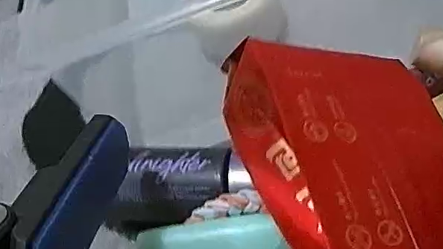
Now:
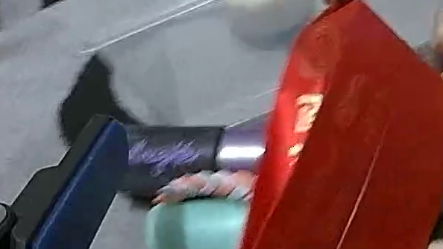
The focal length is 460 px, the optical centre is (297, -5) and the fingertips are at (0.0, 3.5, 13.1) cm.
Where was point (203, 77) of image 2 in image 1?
[166, 102]
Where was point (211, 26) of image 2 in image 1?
[182, 45]
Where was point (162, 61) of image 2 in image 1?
[127, 80]
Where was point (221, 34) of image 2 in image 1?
[191, 54]
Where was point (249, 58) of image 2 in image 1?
[216, 81]
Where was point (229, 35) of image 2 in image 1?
[198, 56]
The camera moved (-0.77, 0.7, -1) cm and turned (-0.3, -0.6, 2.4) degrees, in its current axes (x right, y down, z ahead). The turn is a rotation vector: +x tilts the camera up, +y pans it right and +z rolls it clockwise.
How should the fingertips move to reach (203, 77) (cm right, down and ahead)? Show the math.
Same point in image 1: (166, 102)
Lens distortion: too large to triangulate
Estimated depth ≈ 14.9 cm
Right of the camera = (x − centre x) × depth ÷ focal length = (203 − 297) × 14.9 ÷ 460 = -3.0 cm
Down from the camera = (y − centre y) × depth ÷ focal length = (77 − (-5)) × 14.9 ÷ 460 = 2.7 cm
Offset = (right, down, depth) − fingertips = (-3.0, 2.7, 14.9) − (0.0, 3.5, 13.1) = (-3.0, -0.8, 1.8) cm
Between the fingers? no
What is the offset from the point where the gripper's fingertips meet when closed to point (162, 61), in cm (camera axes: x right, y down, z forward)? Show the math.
Same point in image 1: (127, 80)
Lens distortion: too large to triangulate
Estimated depth ≈ 13.6 cm
Right of the camera ≈ -4.2 cm
Down from the camera ≈ 2.0 cm
Offset = (right, down, depth) − fingertips = (-4.2, 2.0, 13.6) − (0.0, 3.5, 13.1) = (-4.2, -1.5, 0.5) cm
Between the fingers? maybe
